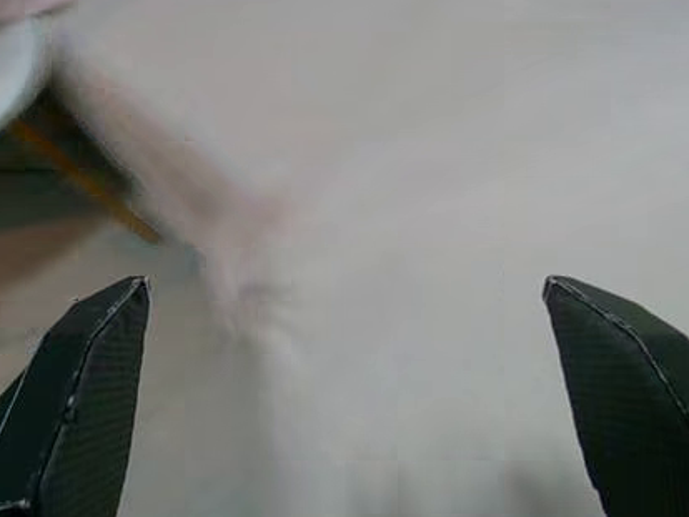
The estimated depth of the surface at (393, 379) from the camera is 33.2 centimetres.
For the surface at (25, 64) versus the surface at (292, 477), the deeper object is the surface at (25, 64).
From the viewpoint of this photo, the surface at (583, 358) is 10.6 centimetres away.
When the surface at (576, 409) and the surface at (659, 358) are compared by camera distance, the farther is the surface at (576, 409).
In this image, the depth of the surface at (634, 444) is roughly 8.9 centimetres.
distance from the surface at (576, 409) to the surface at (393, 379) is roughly 22.6 centimetres
